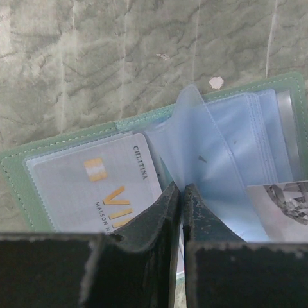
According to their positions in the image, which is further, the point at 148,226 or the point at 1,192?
the point at 1,192

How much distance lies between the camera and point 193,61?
0.458 ft

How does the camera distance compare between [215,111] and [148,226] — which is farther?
[215,111]

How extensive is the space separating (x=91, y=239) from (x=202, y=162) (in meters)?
0.112

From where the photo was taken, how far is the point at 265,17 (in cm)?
13.5

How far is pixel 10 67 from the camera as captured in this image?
14.0 centimetres

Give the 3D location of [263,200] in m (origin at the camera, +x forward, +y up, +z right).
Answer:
(0.130, -0.023, 0.054)

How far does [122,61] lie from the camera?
14.0 cm

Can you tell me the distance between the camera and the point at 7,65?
0.460ft

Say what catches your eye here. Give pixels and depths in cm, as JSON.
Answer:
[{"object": "card holder", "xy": [304, 115], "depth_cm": 14.7}, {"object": "marble table", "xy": [52, 64], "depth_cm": 14.0}]

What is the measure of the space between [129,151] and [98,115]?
0.024m

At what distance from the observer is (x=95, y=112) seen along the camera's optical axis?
0.146 meters

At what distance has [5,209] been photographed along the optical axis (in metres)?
0.158

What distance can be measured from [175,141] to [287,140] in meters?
0.064

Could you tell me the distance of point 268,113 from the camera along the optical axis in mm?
141

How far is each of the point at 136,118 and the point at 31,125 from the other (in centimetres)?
5.2

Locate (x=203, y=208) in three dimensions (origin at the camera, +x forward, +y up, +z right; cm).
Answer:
(10.2, -2.1, 1.9)
